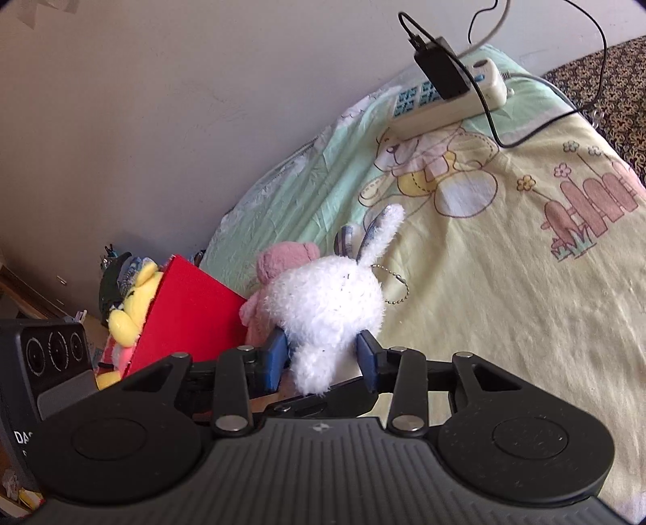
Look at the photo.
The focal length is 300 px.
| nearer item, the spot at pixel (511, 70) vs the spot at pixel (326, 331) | spot at pixel (326, 331) |
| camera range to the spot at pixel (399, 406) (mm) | 63 |
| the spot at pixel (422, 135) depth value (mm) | 351 |
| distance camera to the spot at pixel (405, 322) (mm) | 224 |
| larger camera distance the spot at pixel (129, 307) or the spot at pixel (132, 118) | spot at pixel (132, 118) |
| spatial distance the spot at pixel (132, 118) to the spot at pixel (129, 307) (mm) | 603 |
